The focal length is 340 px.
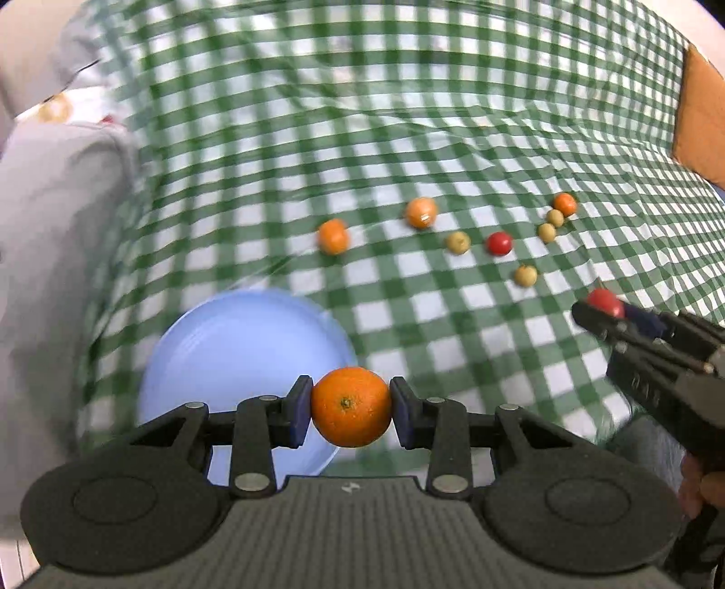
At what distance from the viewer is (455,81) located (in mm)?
516

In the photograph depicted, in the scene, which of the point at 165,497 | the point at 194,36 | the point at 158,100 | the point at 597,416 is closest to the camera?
the point at 165,497

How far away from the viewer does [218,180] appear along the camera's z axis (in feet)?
1.49

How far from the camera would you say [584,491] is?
0.158ft

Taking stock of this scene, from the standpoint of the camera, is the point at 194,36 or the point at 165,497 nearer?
the point at 165,497

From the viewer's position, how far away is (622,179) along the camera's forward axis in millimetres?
500

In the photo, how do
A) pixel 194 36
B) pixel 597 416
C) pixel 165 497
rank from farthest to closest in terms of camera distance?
pixel 194 36
pixel 597 416
pixel 165 497

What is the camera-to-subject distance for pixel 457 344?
1.064 ft

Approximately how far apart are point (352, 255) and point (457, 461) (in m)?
0.33

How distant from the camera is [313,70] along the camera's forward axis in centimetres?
46.2

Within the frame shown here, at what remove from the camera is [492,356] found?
1.039ft

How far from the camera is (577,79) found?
49.9cm

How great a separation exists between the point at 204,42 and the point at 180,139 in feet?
0.57

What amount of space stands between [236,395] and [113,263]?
24.6 cm

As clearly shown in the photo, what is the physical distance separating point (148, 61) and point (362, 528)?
0.64m

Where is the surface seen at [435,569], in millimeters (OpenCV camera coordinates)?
(12, 40, 38)

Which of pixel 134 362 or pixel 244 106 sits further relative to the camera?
pixel 244 106

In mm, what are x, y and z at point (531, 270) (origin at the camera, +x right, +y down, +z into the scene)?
(207, -38, 355)

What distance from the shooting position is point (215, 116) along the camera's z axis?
46.7 centimetres

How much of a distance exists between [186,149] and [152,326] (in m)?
0.34

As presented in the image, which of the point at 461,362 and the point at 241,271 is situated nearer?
the point at 461,362

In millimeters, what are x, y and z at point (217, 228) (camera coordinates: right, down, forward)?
(-172, -94, 394)

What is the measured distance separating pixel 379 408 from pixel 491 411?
0.695 ft
